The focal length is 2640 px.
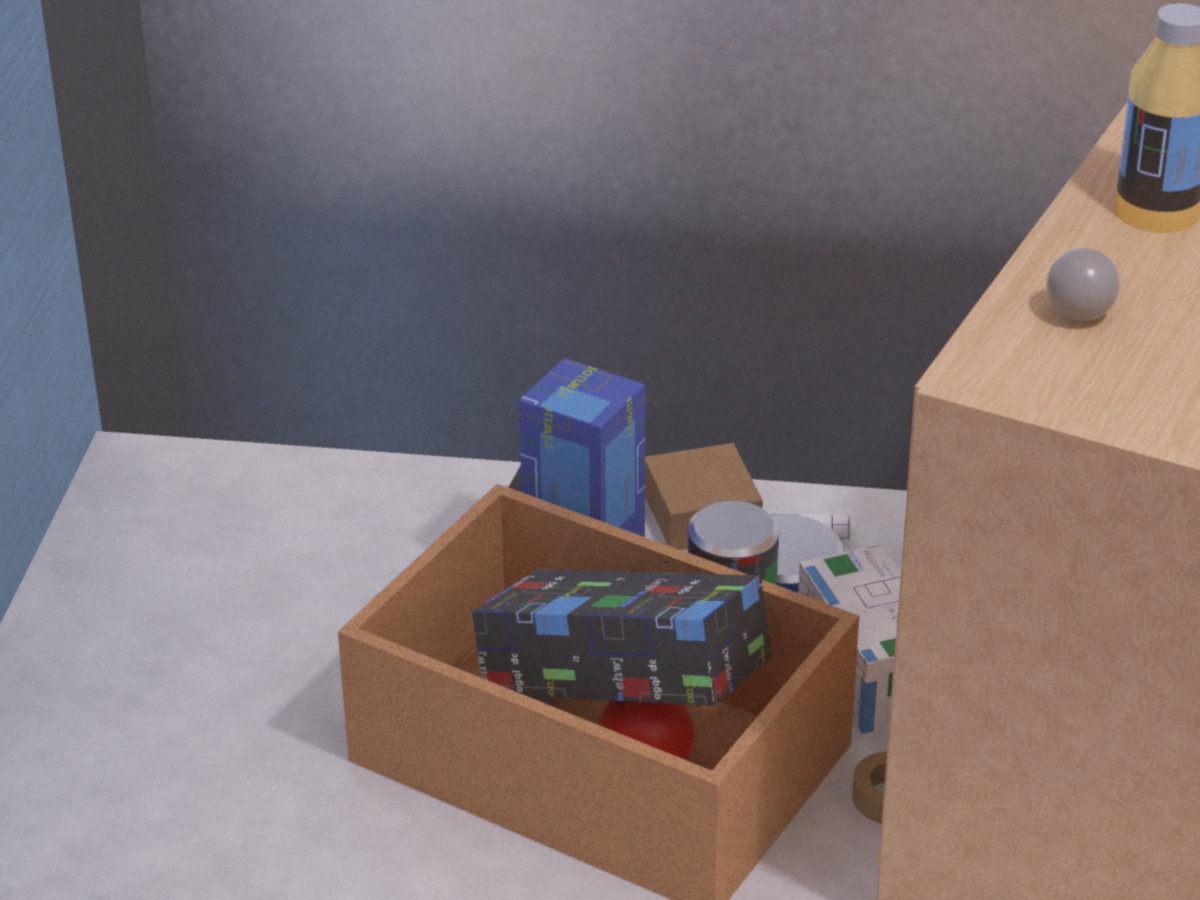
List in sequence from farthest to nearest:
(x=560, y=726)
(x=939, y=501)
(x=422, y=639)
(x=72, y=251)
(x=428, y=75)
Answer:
(x=428, y=75)
(x=72, y=251)
(x=422, y=639)
(x=560, y=726)
(x=939, y=501)

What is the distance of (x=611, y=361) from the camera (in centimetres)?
247.9

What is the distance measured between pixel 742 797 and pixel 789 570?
30.7 centimetres

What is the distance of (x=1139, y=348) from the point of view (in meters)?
1.541

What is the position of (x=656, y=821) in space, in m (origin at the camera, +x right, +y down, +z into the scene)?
(0.037, 0.245, 1.742)

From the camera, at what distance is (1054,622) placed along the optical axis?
154.7cm

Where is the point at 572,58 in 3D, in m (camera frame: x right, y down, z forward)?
(-0.024, -0.340, 2.299)

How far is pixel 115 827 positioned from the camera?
1.836 metres

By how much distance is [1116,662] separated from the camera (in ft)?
5.055

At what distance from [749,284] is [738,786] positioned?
30.67 inches

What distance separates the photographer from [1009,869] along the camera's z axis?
167.0 centimetres

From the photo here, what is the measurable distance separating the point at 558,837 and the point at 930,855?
10.41 inches

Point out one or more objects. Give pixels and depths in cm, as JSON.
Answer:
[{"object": "ball", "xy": [1083, 284], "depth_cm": 153.7}, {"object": "box", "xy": [694, 486], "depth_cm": 209.2}]

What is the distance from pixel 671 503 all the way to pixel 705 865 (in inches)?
16.06

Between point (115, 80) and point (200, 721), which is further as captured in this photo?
point (115, 80)

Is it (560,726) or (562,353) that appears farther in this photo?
(562,353)

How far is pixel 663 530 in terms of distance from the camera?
6.877ft

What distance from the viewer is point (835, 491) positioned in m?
2.148
